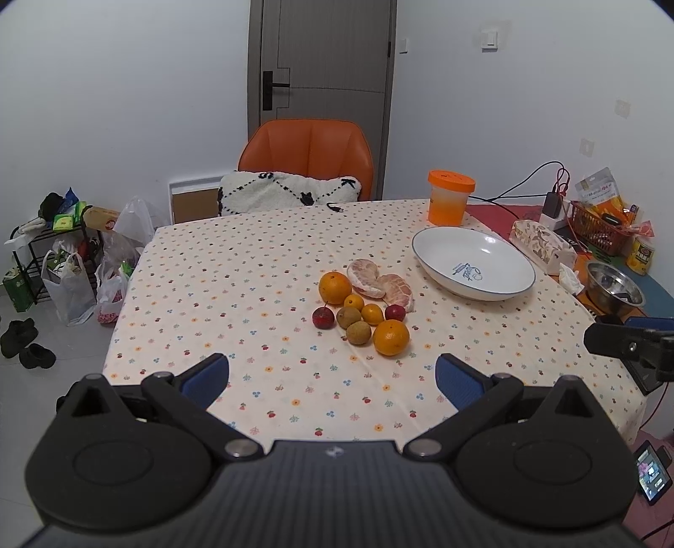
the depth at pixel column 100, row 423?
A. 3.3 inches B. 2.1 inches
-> B.
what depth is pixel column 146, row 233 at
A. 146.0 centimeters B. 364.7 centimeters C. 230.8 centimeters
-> A.
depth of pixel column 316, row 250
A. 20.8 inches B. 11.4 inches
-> A.
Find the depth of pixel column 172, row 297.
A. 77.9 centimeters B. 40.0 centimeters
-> B.
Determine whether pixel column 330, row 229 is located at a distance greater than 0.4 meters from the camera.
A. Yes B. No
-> A.
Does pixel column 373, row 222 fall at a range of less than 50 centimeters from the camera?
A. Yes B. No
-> B.
